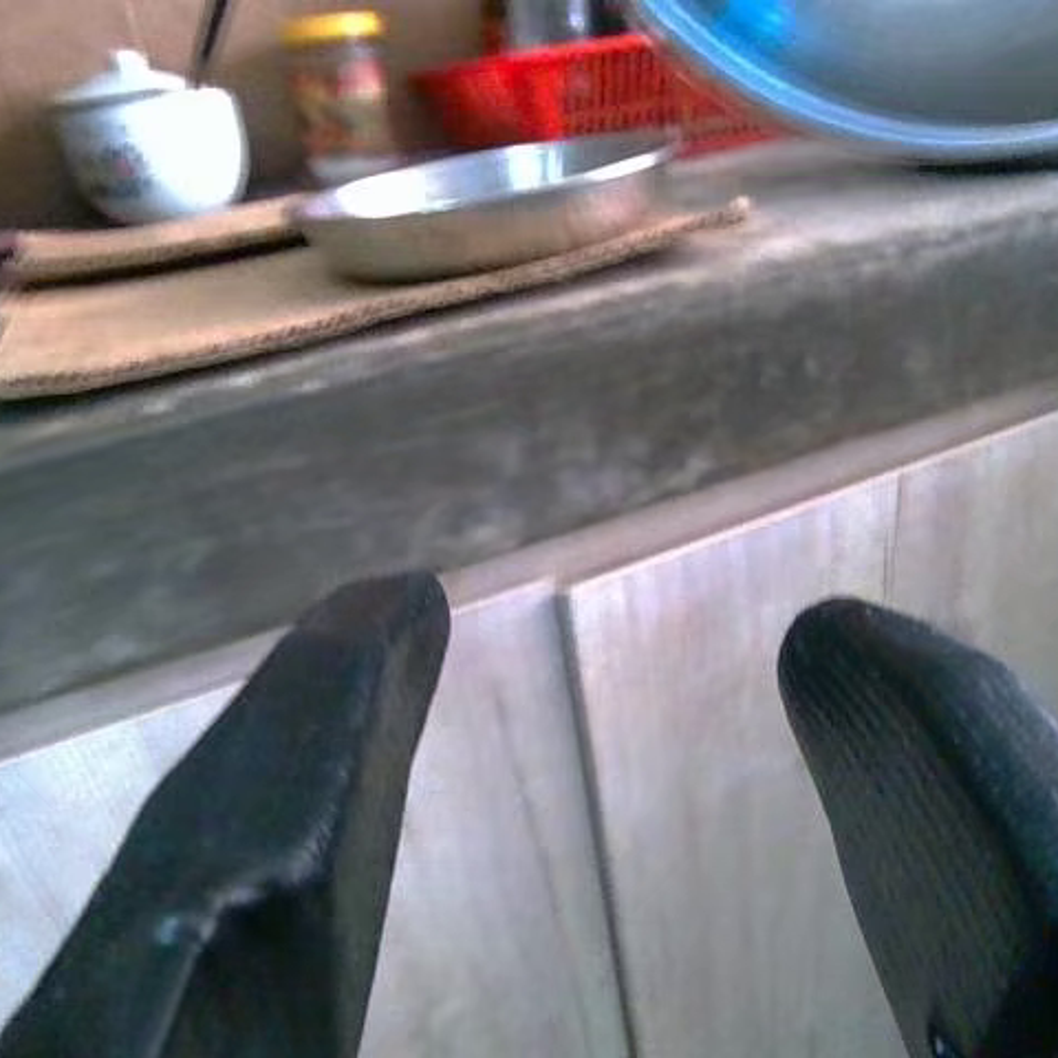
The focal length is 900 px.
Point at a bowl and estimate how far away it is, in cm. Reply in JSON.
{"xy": [536, 214], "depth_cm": 31.1}
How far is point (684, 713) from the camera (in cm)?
37.1
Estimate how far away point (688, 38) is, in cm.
37.9
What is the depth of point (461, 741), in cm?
33.8
